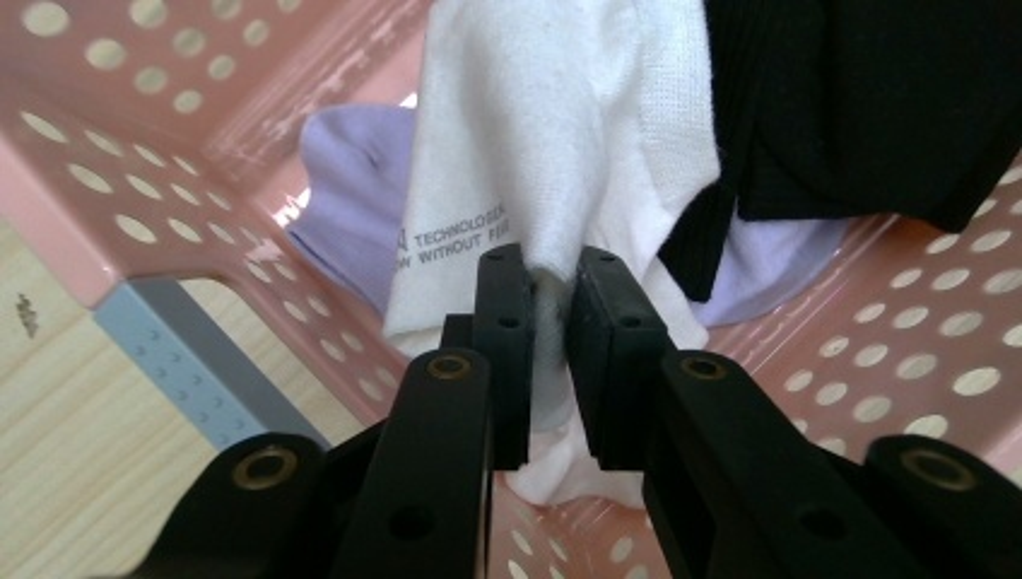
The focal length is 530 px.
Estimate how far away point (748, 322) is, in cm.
18.1
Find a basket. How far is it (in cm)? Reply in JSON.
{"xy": [160, 92], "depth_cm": 15.0}
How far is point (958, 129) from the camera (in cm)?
15.0
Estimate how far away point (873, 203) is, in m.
0.150
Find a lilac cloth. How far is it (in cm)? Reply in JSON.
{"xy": [355, 136], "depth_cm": 17.0}
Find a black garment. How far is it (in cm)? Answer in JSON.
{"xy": [866, 88], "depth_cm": 15.2}
